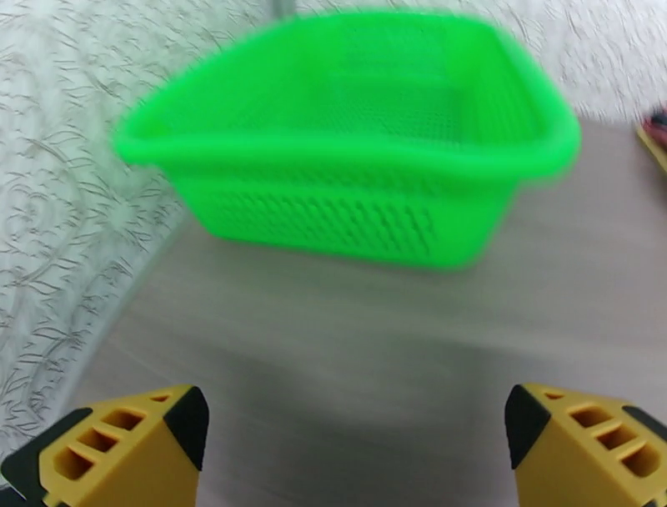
point (504, 446) depth: 12.6 cm
depth at point (96, 226): 23.5 cm
lens-to-point (524, 348) distance: 16.1 cm
farther one between point (403, 123) and point (254, 429): Point (403, 123)
